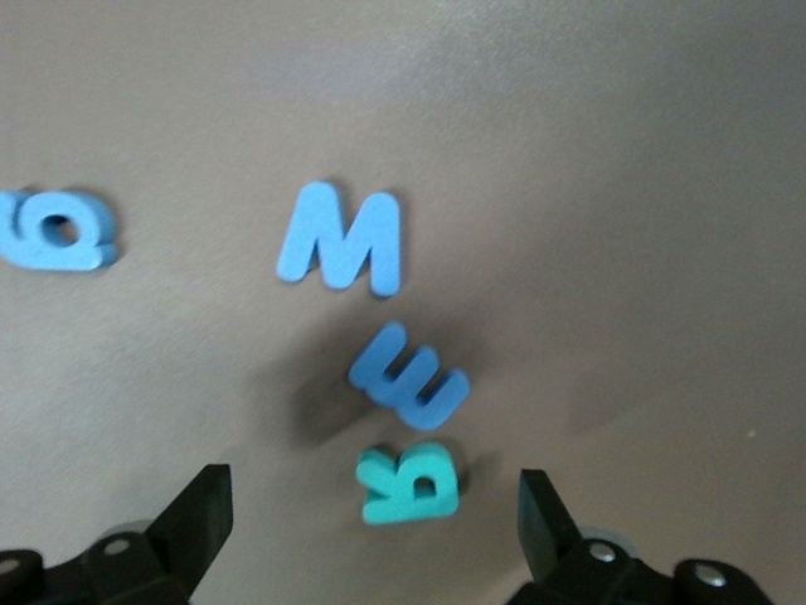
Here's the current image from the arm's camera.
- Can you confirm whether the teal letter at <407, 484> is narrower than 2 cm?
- no
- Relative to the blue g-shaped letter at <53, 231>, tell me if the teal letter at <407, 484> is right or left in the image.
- right
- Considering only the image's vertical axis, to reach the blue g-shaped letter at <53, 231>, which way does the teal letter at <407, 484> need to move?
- up
